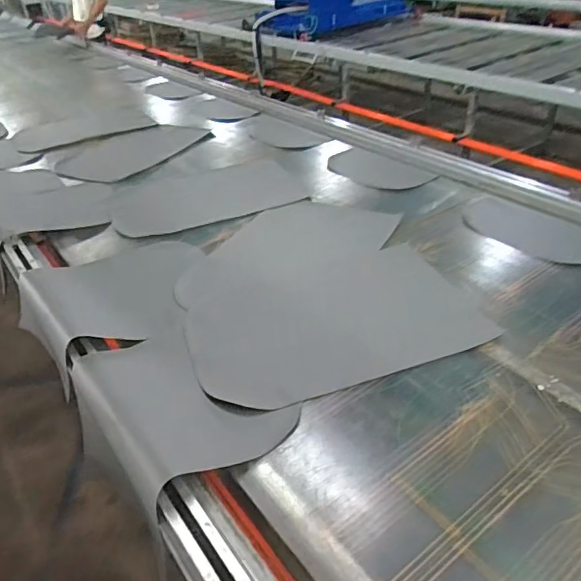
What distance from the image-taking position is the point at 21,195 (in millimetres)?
1747

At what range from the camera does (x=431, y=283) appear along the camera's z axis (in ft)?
4.108

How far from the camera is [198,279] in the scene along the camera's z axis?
1316 mm

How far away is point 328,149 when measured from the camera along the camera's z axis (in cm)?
196.4

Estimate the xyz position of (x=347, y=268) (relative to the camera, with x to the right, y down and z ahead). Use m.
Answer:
(0.147, -0.058, 1.329)

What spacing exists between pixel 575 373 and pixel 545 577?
0.456m

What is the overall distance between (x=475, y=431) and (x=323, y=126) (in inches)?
60.83

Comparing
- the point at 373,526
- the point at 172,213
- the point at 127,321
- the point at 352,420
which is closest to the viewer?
the point at 373,526

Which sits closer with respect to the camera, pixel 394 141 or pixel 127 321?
pixel 127 321

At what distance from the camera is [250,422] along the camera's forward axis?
97.0 cm

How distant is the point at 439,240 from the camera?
1426mm

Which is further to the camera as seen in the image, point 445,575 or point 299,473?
point 299,473

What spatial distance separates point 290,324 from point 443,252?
1.618 feet

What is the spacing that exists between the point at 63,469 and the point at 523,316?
153.9 cm

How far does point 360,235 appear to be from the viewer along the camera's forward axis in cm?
145.5

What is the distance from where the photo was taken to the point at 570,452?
86.7 cm

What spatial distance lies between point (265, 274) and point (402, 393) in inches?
18.90

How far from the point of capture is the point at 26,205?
66.30 inches

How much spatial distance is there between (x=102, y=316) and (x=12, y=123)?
6.079 ft

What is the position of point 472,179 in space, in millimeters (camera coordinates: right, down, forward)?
(582, -354, 1645)

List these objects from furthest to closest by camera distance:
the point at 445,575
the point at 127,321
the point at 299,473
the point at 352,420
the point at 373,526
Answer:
1. the point at 127,321
2. the point at 352,420
3. the point at 299,473
4. the point at 373,526
5. the point at 445,575

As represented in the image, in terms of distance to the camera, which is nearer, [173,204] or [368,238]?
[368,238]

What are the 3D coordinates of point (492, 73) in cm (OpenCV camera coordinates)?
(97.5, -104.8, 249.1)
